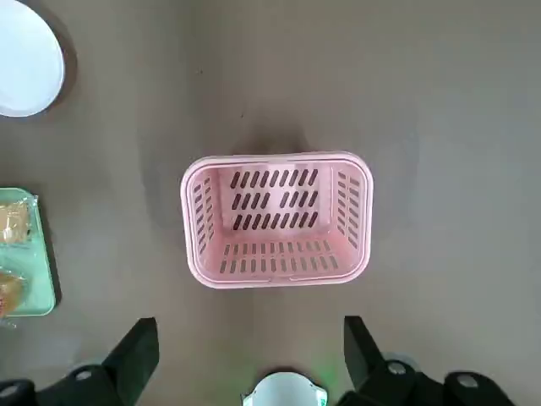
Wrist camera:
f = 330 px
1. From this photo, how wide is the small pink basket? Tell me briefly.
Just about 0.272 meters.
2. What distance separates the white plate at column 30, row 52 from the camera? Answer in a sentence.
Its depth is about 0.543 meters.
